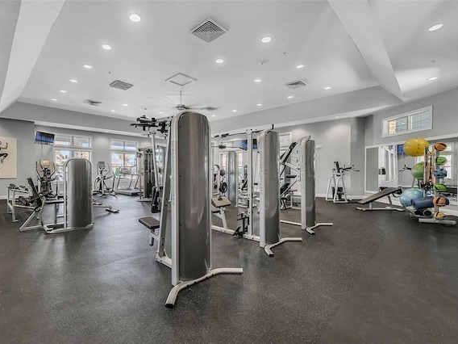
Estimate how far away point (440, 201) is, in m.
4.734
